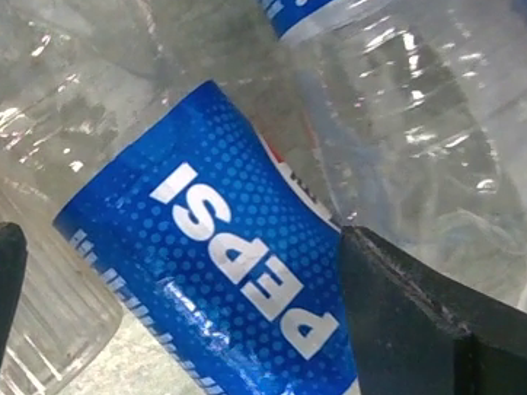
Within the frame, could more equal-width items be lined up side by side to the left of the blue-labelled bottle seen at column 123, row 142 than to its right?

no

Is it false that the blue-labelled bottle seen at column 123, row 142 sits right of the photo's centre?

yes

